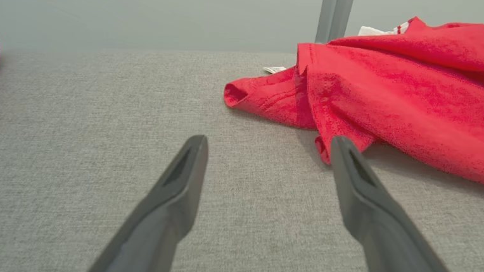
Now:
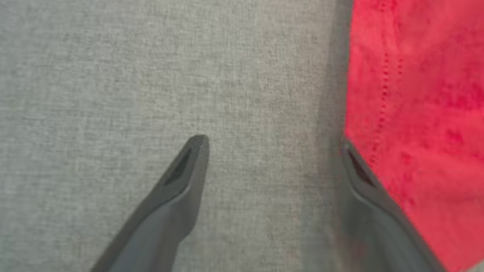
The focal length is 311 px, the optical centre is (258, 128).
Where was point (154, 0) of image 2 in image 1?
[50, 252]
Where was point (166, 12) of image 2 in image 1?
[59, 264]
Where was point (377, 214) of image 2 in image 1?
on the gripper
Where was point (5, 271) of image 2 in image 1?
out of view
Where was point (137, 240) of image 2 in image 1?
on the gripper
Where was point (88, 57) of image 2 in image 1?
out of view
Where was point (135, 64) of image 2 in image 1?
out of view
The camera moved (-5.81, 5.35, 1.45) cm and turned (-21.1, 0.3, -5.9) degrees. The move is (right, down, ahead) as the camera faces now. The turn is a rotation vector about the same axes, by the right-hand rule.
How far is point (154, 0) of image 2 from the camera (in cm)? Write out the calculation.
In image 1: (50, 252)
Lens distortion: too large to triangulate
Depth by eye ≈ 14.6 cm
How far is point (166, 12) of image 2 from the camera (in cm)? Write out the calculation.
In image 1: (59, 264)
Lens distortion: too large to triangulate
Depth by eye ≈ 14.4 cm
